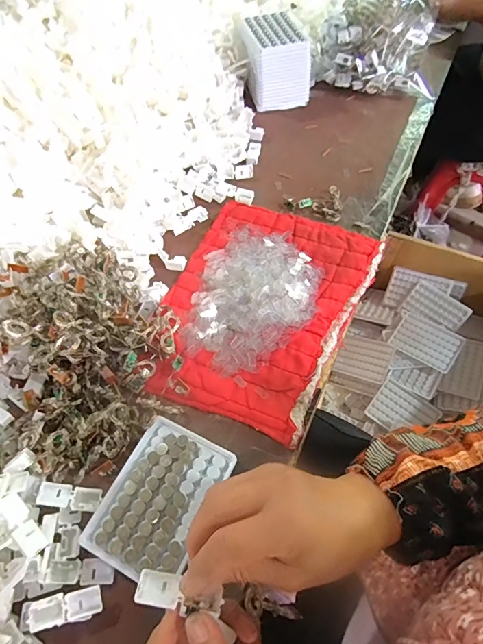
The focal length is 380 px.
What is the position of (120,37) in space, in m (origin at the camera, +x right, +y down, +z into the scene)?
(-0.178, -0.420, 0.567)

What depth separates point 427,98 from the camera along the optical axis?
699 millimetres

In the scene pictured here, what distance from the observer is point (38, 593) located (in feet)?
1.073

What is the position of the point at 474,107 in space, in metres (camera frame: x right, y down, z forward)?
(0.552, -0.509, 0.915)

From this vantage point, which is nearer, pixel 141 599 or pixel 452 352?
pixel 141 599

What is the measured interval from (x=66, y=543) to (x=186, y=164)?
51.5 cm

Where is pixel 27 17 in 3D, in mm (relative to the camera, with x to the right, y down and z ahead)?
(-281, -399, 504)

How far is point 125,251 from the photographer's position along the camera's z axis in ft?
1.617

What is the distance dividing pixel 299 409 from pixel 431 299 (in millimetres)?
588

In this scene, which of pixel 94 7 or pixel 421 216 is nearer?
pixel 94 7

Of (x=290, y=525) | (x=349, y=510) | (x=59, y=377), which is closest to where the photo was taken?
(x=290, y=525)

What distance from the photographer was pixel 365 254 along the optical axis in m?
0.508

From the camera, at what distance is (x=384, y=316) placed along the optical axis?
88.1cm

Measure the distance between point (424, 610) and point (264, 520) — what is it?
0.412 feet

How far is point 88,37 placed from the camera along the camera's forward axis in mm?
530

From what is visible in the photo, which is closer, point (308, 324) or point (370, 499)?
point (370, 499)

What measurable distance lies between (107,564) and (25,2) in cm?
68.0

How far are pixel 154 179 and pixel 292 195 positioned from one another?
0.202 m

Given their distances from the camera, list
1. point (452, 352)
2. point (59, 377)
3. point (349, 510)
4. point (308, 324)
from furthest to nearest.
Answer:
point (452, 352) → point (308, 324) → point (59, 377) → point (349, 510)

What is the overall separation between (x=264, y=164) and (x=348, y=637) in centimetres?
62.6

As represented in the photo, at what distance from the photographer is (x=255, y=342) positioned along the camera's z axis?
1.459ft

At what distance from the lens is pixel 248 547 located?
8.56 inches

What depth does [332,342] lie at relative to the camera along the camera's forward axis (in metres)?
0.448
